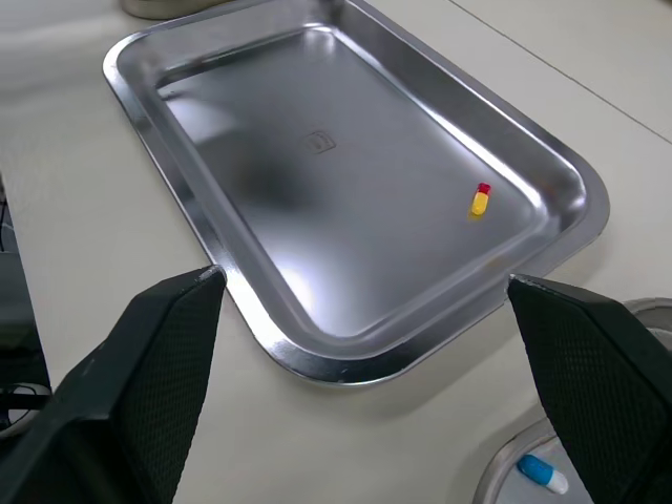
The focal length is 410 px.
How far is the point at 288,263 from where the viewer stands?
0.220 meters

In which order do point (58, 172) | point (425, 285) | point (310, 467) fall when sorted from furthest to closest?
point (58, 172) > point (425, 285) > point (310, 467)

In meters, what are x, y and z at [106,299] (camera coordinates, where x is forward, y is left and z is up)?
(0.209, 0.119, -0.022)

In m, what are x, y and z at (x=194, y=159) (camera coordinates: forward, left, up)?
(0.259, 0.091, 0.061)

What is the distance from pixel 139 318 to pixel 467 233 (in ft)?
0.651

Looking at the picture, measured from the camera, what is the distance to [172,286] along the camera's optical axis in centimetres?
8.1

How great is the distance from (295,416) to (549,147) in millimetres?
204

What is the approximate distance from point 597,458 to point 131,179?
0.265 m

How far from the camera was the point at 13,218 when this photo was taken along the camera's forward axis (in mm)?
235

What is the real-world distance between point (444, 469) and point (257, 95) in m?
0.264

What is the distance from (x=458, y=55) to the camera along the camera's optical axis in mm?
334

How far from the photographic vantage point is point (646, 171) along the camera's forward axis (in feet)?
0.870

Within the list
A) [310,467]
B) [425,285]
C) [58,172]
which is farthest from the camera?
[58,172]

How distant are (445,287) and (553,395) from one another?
0.133 m

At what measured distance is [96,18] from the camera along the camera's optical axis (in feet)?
1.164

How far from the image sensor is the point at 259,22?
330 mm

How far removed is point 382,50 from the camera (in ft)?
1.047

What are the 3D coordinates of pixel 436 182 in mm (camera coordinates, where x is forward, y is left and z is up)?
(255, -61, 46)

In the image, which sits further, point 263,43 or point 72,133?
point 263,43

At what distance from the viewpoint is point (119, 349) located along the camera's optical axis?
6.2 cm

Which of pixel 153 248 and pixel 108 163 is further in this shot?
pixel 108 163

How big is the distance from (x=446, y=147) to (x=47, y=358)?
0.255 meters

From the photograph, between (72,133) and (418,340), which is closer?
(418,340)
